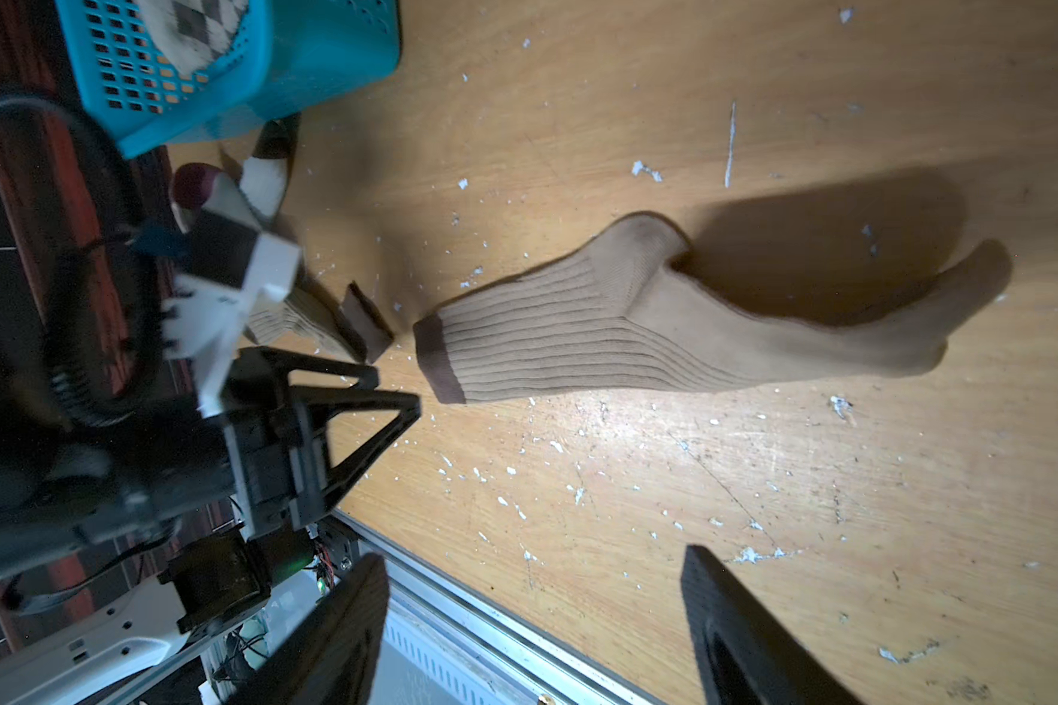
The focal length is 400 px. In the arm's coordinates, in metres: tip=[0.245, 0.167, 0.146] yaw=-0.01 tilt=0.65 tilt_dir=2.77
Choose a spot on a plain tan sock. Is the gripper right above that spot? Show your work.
Plain tan sock: pixel (603, 319)
Going straight down, the gripper lands at: (683, 392)
Gap right in the picture ≈ -0.045 m
Gap up in the picture ≈ 0.031 m
Picture right, in the arm's axes = (cos(yaw), sin(yaw)) = (cos(-0.01), sin(-0.01)) = (1.000, -0.010)
Picture up, in the arm's axes = (-sin(yaw), cos(yaw)) = (0.010, 1.000)
Move = gap right × picture right + gap up × picture up = -0.045 × (1.000, -0.010) + 0.031 × (0.010, 1.000) = (-0.045, 0.031) m
New position = tip + move = (0.245, 0.167) + (-0.045, 0.031) = (0.200, 0.198) m
Length of the move = √((-0.045)² + 0.031²) = 0.055 m
Lined up (within 0.02 m)? 0.055 ≥ 0.02, so no
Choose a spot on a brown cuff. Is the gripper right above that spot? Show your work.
Brown cuff: pixel (435, 366)
Going straight down, the gripper lands at: (683, 392)
Gap right in the picture ≈ -0.179 m
Gap up in the picture ≈ -0.020 m, after correcting for the viewing angle (in raw pixels, the point is above the landing spot)
Picture right, in the arm's axes = (cos(yaw), sin(yaw)) = (cos(-0.01), sin(-0.01)) = (1.000, -0.010)
Picture up, in the arm's axes = (-sin(yaw), cos(yaw)) = (0.010, 1.000)
Move = gap right × picture right + gap up × picture up = -0.179 × (1.000, -0.010) + (-0.020) × (0.010, 1.000) = (-0.179, -0.018) m
New position = tip + move = (0.245, 0.167) + (-0.179, -0.018) = (0.066, 0.149) m
Length of the move = √((-0.179)² + (-0.018)²) = 0.180 m
Lined up (within 0.02 m)? 0.180 ≥ 0.02, so no
